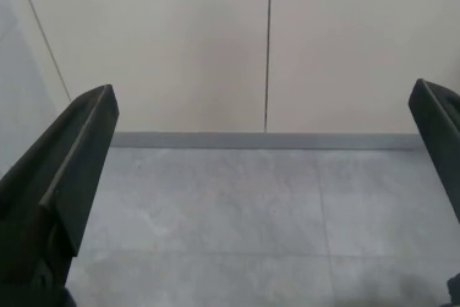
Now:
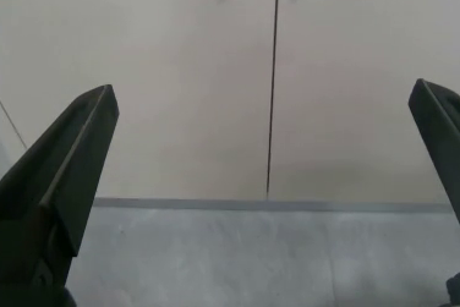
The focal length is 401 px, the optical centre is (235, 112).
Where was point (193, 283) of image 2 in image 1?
[203, 205]
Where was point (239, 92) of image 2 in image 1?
[241, 25]
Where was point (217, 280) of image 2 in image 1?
[223, 203]
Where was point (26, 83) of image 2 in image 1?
[69, 20]
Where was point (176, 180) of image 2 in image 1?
[188, 113]
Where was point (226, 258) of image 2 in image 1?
[231, 186]
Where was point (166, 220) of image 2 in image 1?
[178, 159]
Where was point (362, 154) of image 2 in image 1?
[344, 84]
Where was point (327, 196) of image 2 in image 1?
[316, 127]
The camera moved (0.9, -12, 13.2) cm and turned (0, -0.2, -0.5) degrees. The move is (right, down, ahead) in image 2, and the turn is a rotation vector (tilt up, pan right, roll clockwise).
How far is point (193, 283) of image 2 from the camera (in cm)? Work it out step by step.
Match in image 1: (203, 205)
Lens distortion: small
Corrected for the turn = (203, 205) rotated by (0, 0.2, 0.5) degrees = (204, 205)
Disparity in y = 205 - 283 = -78 px
Pixels from centre = 205 - 112 = 93 px
Depth = (focal length · move down - pixels from centre · move ahead) / disparity = (401 · (-12) - 93 · 13.2) / (-78) = (-4812 - 1227.6) / (-78) = -6039.6 / (-78) = 77.4 cm
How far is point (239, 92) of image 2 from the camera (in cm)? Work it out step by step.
Match in image 1: (241, 25)
Lens distortion: small
Corrected for the turn = (241, 25) rotated by (0, 0.2, 0.5) degrees = (243, 25)
Disparity in y = 25 - 92 = -67 px
Pixels from centre = 25 - 112 = -87 px
Depth = (focal length · move down - pixels from centre · move ahead) / disparity = (401 · (-12) - (-87) · 13.2) / (-67) = (-4812 - (-1148.4)) / (-67) = -3663.6 / (-67) = 54.7 cm
